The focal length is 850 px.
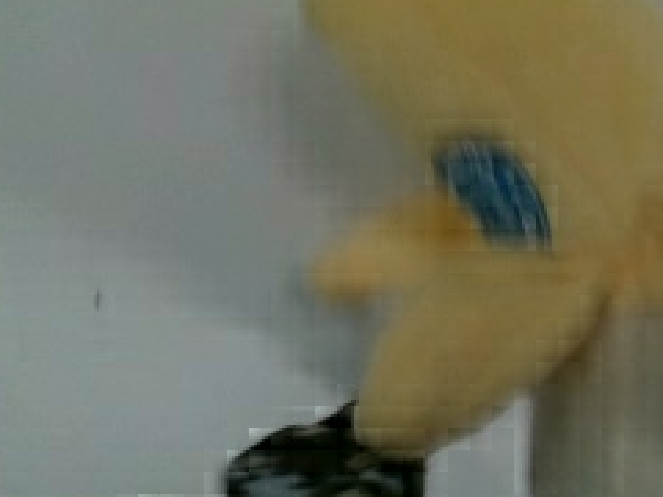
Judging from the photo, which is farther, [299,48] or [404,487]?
[299,48]

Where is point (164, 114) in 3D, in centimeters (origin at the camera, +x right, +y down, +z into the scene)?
(-3.3, -2.7, 17.5)

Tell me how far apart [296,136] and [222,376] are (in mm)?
51

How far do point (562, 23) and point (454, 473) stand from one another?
0.098 m

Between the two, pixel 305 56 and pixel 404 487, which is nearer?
pixel 404 487

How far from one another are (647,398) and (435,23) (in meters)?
0.080

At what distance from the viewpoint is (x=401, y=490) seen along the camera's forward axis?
0.359 feet

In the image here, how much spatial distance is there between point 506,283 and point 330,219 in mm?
43

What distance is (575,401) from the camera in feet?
0.497

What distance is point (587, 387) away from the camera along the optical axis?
149 mm

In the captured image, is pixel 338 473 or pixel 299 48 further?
pixel 299 48

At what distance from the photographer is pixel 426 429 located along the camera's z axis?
0.145 metres

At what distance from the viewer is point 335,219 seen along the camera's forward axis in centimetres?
17.7

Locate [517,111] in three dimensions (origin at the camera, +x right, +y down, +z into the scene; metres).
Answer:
(0.035, -0.026, 0.156)

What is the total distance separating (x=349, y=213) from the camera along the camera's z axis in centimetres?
17.8

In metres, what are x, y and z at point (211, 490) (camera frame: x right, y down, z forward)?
(-0.024, 0.049, 0.178)

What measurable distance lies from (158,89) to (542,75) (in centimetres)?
7.6

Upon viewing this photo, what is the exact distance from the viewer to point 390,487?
108 mm

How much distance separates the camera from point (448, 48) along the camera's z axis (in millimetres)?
160

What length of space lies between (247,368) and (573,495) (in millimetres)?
69

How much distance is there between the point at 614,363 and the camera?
0.480 ft
